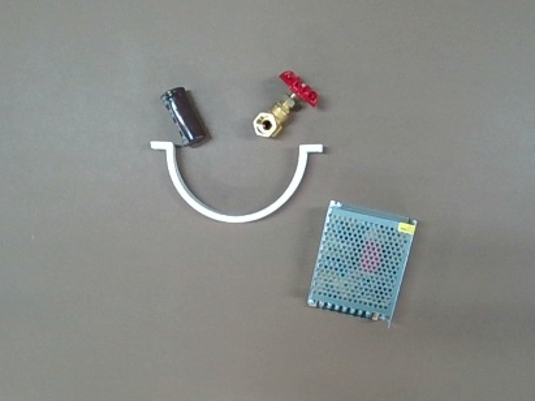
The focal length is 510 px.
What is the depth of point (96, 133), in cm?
60.3
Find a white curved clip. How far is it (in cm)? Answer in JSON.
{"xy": [306, 150], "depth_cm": 57.7}
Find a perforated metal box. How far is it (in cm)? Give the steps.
Location: (366, 242)
Edge pixels: (319, 252), (402, 272)
Span in pixels = sqrt((402 - 319)^2 + (272 - 252)^2) = 85 px
Real span ≈ 9.9 cm
Depth = focal length * real span / span in pixels = 510 * 9.9 / 85 = 59.4 cm
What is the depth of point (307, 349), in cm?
64.1
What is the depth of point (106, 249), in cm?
62.8
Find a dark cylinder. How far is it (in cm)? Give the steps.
Location: (178, 104)
Edge pixels: (172, 88), (196, 143)
Span in pixels = sqrt((196 - 172)^2 + (143 - 88)^2) = 60 px
Real span ≈ 6.6 cm
Depth = focal length * real span / span in pixels = 510 * 6.6 / 60 = 56.1 cm
